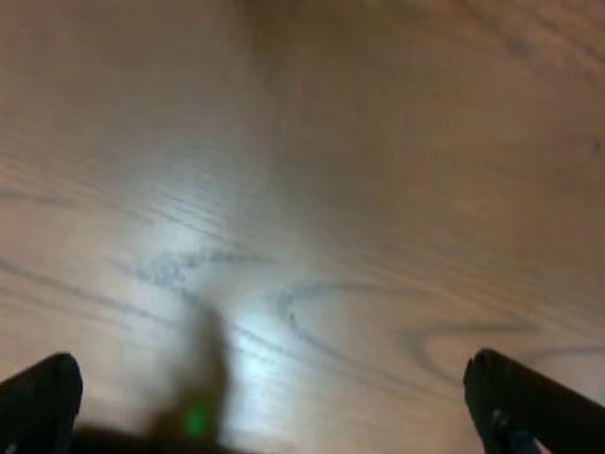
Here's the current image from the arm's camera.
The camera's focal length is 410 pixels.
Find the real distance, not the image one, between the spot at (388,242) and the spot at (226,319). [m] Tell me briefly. Straight-line distance, the spot at (388,242) to the spot at (226,319): 0.136 m.
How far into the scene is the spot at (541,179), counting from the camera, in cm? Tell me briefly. From the viewpoint of this photo, the spot at (541,179) is 30.5 cm away.
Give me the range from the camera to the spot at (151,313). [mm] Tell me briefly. The range from the camera to the spot at (151,313) is 305 mm.
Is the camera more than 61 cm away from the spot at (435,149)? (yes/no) no
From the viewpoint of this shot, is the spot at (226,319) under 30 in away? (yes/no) yes
